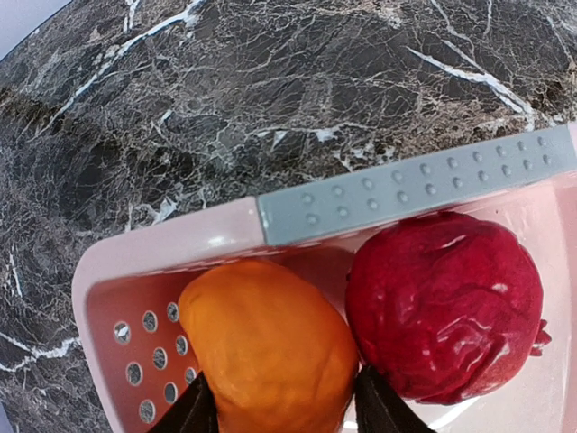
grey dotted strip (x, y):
(415, 189)
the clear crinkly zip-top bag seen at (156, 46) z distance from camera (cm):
Clear crinkly zip-top bag not visible.
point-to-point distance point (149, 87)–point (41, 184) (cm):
11.9
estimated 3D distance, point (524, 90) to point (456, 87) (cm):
4.4
